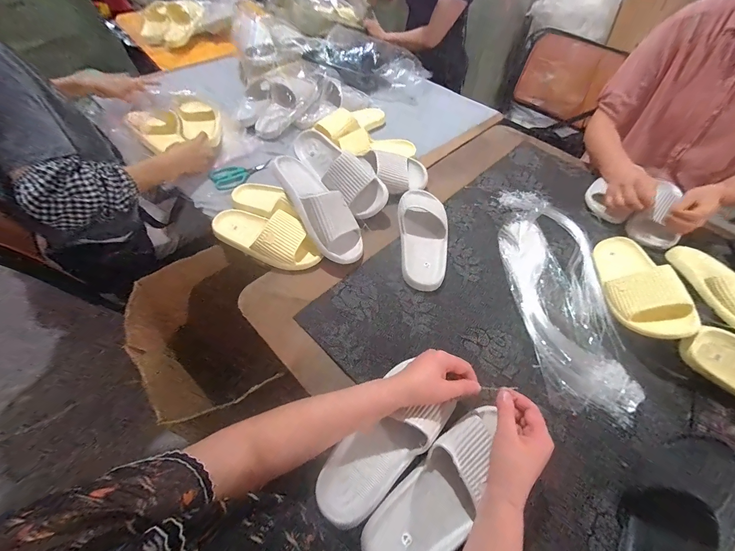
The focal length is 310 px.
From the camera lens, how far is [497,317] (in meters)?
0.593

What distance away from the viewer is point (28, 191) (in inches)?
20.18

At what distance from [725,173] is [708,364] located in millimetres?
578

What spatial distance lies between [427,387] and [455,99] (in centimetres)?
102.8

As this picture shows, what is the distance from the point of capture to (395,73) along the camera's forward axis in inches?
41.85

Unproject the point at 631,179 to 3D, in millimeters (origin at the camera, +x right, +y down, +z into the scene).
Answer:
(584, -213, 689)

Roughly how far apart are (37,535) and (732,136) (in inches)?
50.70

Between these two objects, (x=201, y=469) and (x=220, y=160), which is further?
(x=220, y=160)

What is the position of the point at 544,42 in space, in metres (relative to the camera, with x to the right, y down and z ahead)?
(1.066, -1.407, 1.881)

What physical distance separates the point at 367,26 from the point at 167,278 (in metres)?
1.301

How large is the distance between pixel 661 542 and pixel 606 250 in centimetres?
50.4

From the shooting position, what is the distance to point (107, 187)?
22.70 inches

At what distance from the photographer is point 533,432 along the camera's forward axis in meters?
0.390

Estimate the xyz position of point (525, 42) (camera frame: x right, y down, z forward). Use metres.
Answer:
(1.046, -1.547, 2.064)

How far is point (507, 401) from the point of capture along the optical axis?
0.415 m

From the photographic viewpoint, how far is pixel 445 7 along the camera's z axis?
3.991 ft

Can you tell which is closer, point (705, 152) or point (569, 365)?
point (569, 365)

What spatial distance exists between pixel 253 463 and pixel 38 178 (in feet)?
1.894

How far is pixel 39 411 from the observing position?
1.031 metres

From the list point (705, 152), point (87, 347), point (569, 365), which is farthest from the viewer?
point (87, 347)

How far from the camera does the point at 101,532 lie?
0.198 metres

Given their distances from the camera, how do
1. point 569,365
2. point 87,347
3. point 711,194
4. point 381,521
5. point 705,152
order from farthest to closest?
point 87,347 > point 705,152 > point 711,194 > point 569,365 > point 381,521

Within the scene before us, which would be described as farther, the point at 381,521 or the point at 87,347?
the point at 87,347
